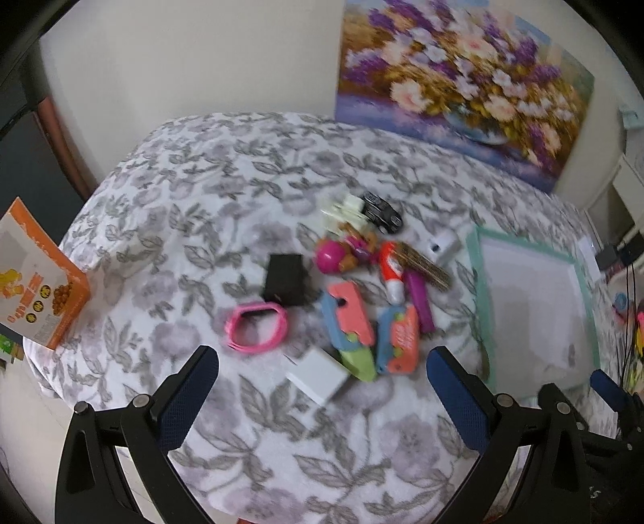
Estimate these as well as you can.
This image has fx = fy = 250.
direction to move the black toy car to reach the pink watch, left or right: left
The answer for where the pink watch is vertically in the image relative to the black toy car is down.
Distance to the camera of the white charger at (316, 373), compared with the black toy car: closer.
In image terms, the vertical direction the black toy car must move to reach the white charger is down.
